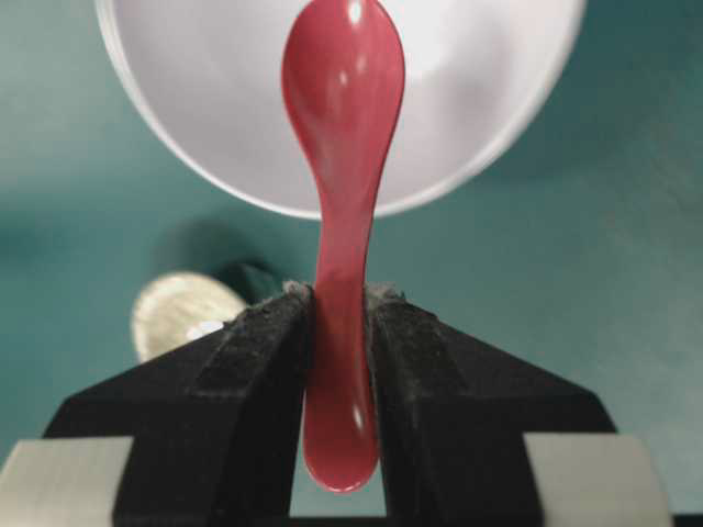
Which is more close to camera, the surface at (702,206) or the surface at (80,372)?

the surface at (702,206)

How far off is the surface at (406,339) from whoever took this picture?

112 millimeters

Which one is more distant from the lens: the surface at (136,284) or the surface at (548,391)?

the surface at (136,284)

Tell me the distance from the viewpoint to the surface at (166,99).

241 millimeters

